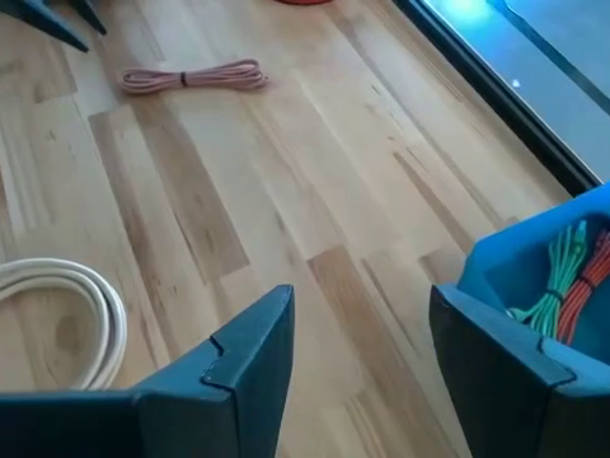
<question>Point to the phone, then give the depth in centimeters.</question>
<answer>There isn't a phone in this view.</answer>
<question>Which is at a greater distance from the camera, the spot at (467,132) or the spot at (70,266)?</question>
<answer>The spot at (467,132).</answer>
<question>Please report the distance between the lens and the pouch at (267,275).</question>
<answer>No pouch in view, so I can't say.</answer>
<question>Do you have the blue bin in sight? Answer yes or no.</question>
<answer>Yes.</answer>
